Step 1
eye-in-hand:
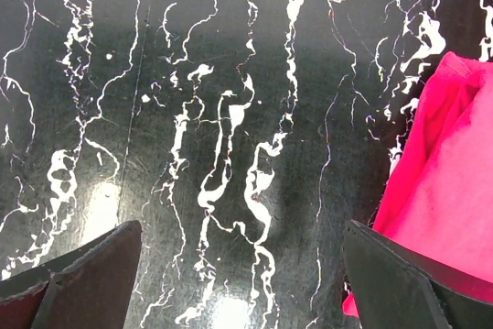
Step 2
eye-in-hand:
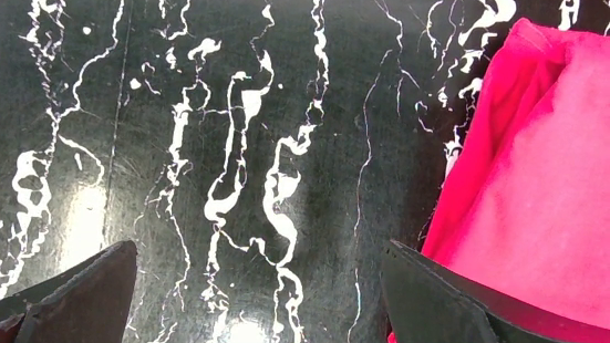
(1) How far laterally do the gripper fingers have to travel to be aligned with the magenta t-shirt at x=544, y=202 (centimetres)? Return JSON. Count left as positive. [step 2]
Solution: {"left_cm": -16.1}
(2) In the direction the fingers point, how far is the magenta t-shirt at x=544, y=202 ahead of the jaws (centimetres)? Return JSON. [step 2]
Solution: {"answer_cm": 7.0}
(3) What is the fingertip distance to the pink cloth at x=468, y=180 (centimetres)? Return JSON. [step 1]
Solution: {"answer_cm": 19.0}
